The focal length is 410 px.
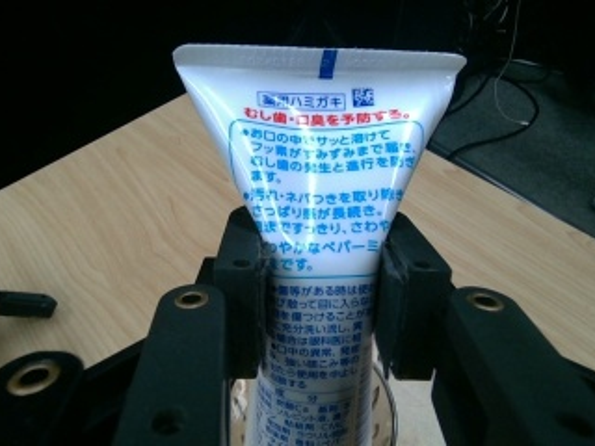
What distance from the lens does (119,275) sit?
0.351 m

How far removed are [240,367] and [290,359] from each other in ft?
0.047

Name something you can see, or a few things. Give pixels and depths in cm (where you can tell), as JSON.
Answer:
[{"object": "cup", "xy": [380, 409]}, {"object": "tube", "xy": [318, 184], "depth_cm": 8.5}]

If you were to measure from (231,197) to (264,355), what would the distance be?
32.1 cm

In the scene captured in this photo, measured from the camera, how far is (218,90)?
0.085 meters

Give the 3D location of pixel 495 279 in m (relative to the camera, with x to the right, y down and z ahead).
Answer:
(0.159, 0.046, 0.332)

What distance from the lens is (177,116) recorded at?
49.9 cm

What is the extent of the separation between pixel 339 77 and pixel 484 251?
31.0 centimetres

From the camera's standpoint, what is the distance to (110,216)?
0.397 metres

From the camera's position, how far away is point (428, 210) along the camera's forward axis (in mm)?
382

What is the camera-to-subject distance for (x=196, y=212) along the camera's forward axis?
1.294 feet

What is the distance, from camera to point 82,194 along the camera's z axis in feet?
1.376

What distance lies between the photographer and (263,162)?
86 millimetres

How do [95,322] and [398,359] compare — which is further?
[95,322]

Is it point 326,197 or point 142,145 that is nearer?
point 326,197

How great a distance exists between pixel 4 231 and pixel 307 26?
1.273m

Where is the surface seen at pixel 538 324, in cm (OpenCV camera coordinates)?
(17.9, 7.6, 30.6)

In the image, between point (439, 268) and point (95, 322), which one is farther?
point (95, 322)
